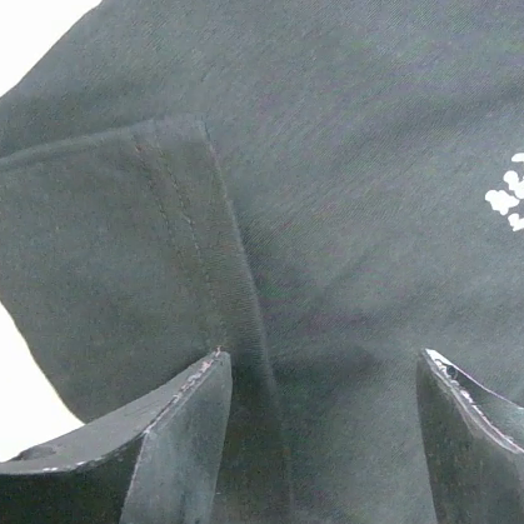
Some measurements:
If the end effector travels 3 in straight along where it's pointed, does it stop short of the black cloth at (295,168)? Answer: no
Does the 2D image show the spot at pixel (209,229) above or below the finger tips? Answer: above
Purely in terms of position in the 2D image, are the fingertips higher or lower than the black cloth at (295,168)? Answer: lower
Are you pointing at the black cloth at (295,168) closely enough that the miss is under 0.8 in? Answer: no
